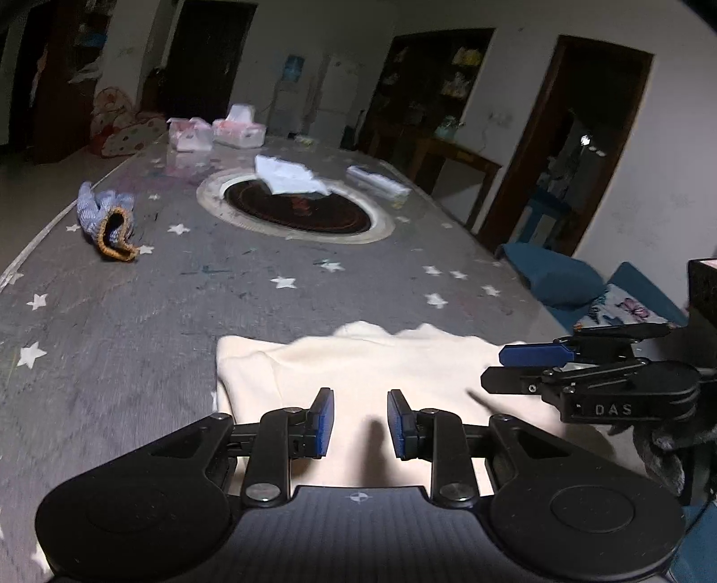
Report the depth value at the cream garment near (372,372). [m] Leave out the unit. 0.214
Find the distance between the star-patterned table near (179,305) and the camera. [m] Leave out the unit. 0.237
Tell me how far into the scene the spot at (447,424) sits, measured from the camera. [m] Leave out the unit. 0.100
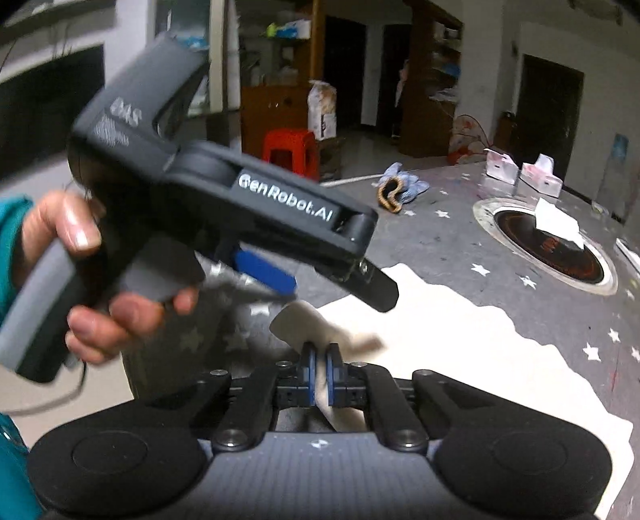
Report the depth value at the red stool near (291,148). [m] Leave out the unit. 1.902
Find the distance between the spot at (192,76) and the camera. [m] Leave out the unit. 0.111
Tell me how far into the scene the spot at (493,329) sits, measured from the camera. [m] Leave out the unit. 0.209
